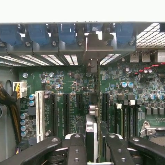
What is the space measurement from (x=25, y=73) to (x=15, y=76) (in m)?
0.017

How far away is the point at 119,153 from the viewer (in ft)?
0.271

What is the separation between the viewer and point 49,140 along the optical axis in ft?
0.330

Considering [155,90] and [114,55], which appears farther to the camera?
[155,90]

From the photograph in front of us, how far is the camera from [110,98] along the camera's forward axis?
8.50 inches

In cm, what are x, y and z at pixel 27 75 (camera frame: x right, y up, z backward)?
(-8.7, 1.2, -21.5)

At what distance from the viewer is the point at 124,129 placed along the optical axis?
215mm

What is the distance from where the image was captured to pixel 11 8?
0.216ft

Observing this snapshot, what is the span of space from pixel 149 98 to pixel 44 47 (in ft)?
0.596

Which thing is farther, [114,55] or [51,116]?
[51,116]

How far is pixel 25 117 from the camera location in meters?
0.211

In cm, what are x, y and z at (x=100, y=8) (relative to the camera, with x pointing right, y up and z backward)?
(0.9, 3.6, -6.6)

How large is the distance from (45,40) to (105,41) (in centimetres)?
4.6

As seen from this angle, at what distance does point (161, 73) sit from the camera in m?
0.217

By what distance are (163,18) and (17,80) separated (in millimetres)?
212

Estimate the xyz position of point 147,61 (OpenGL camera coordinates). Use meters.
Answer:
(0.098, 0.032, -0.201)

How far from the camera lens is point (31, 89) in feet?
0.707

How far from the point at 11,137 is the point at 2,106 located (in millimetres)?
62

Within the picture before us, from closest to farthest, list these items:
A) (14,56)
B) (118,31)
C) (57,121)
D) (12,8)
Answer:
(12,8), (118,31), (14,56), (57,121)

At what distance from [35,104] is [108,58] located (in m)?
0.129

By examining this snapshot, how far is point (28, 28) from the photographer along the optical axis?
0.090 metres

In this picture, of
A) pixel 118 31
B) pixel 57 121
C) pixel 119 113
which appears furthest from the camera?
pixel 57 121

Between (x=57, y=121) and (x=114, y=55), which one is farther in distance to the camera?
(x=57, y=121)
